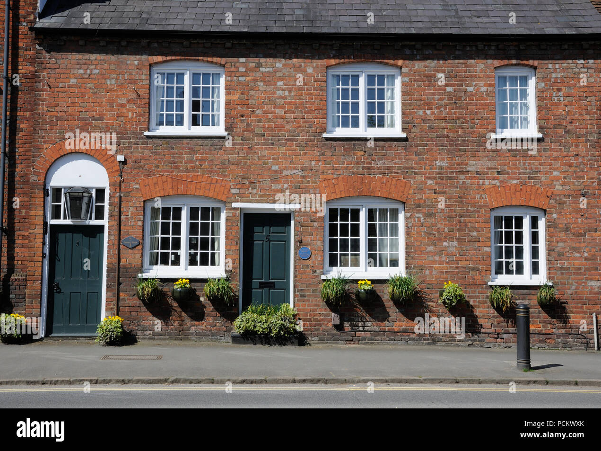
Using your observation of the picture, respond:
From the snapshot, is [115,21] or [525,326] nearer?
[525,326]

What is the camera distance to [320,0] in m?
12.8

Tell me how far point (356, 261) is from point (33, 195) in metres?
7.14

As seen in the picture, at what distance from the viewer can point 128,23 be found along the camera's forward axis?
465 inches

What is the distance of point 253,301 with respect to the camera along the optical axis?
38.8 feet

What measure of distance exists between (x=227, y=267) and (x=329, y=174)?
302 centimetres

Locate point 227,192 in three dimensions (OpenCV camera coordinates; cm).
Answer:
(-159, -71, 1175)

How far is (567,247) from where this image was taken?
466 inches

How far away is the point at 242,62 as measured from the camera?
11984 mm

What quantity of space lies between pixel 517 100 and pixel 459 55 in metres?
1.68

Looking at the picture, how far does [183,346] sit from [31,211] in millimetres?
4381

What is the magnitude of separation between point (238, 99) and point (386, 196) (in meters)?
3.91

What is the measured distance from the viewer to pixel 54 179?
1169 cm

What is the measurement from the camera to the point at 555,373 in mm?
9142

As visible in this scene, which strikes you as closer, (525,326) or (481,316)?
(525,326)

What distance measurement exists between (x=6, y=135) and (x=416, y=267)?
30.5 ft

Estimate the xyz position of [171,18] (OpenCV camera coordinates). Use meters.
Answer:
(-2.85, -4.58, 11.97)

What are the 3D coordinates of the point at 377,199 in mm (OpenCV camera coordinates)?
(1697, -576, 11954)

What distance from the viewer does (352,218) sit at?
1202 cm

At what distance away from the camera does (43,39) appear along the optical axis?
11787mm
